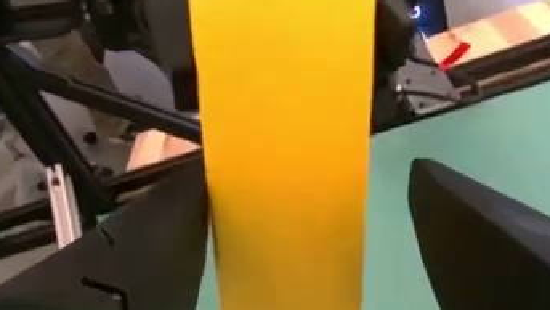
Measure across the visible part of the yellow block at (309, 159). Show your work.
True span ≈ 2.9 cm
Endpoints: (206, 159), (368, 159)
Apparent span = 368 − 206 = 162 px
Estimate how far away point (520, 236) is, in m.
0.072
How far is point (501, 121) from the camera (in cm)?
54.9
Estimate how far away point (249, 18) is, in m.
0.082
